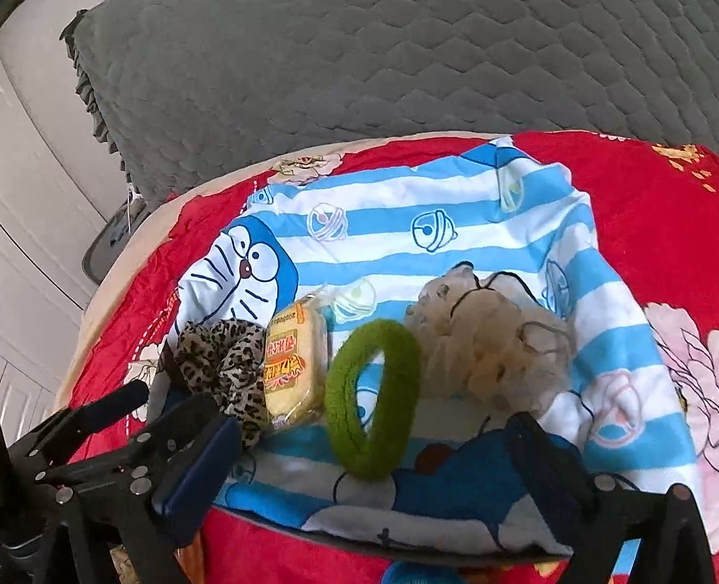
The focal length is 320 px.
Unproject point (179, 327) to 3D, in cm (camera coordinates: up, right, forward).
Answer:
(-2.5, -14.5, 22.7)

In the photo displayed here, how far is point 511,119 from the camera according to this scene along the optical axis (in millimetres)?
360

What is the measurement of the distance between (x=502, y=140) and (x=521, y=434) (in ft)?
0.62

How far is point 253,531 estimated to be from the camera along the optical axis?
151 mm

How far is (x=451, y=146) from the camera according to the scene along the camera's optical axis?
0.33 m

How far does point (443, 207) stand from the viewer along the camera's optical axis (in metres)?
0.23

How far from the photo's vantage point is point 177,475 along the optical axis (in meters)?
0.07

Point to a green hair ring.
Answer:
[372,397]

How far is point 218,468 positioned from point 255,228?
0.23 m

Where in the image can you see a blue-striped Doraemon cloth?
[429, 268]

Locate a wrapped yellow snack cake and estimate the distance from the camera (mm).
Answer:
[294, 366], 184 mm

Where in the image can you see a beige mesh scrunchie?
(487, 345)

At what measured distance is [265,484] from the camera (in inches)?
6.33

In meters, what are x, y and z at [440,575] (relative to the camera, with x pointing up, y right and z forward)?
(-0.120, 0.034, 0.093)

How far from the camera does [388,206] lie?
242 millimetres

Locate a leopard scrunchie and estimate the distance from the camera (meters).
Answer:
[221, 361], 0.211 meters

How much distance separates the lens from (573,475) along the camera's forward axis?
0.198ft

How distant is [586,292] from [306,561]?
0.704 ft

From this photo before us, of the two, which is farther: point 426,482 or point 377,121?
point 377,121

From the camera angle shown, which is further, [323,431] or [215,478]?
[323,431]

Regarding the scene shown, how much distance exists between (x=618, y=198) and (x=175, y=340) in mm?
392

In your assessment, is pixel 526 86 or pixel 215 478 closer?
pixel 215 478
